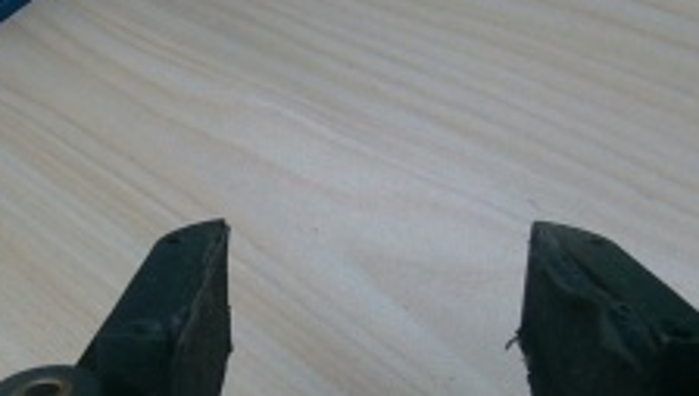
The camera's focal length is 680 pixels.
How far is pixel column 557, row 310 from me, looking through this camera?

8.7 centimeters

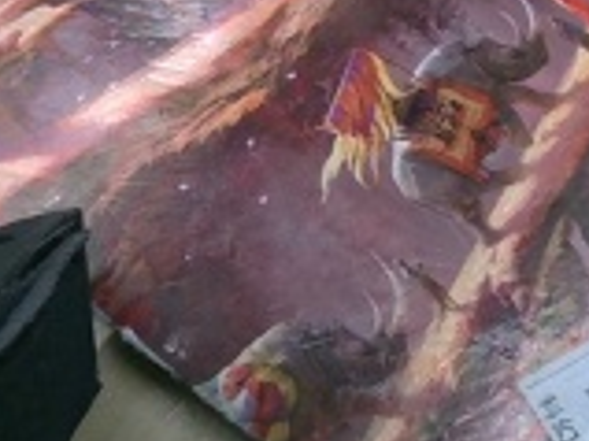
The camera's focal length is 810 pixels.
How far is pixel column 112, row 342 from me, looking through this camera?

10.6 centimeters

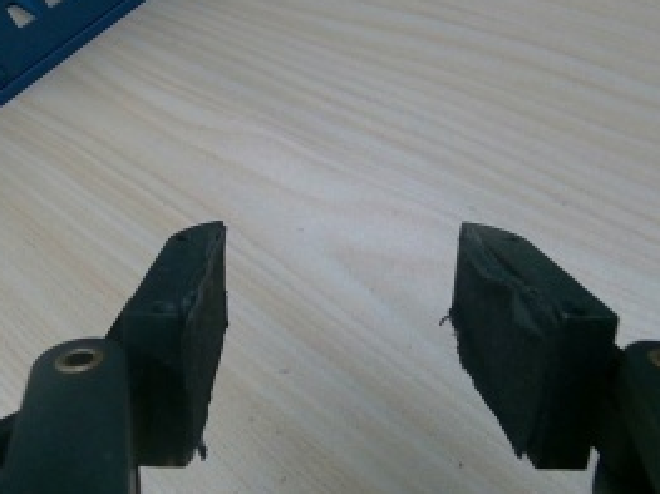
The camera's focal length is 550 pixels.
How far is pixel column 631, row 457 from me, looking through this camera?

6.8 centimeters

